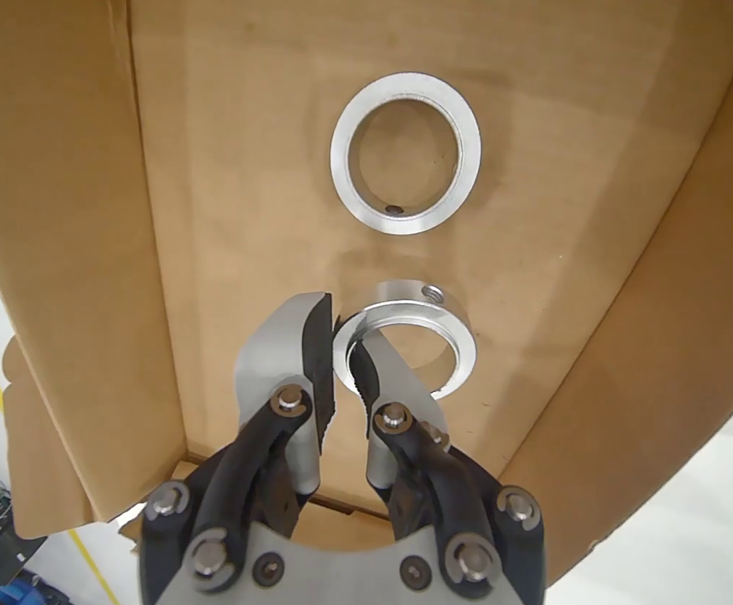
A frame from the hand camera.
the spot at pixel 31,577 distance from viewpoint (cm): 298.4
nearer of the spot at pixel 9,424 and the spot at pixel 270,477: spot at pixel 270,477
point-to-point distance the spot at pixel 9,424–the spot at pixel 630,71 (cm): 43.8
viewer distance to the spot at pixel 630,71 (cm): 10.7
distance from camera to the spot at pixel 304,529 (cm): 21.1
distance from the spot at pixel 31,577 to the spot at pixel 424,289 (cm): 550.7
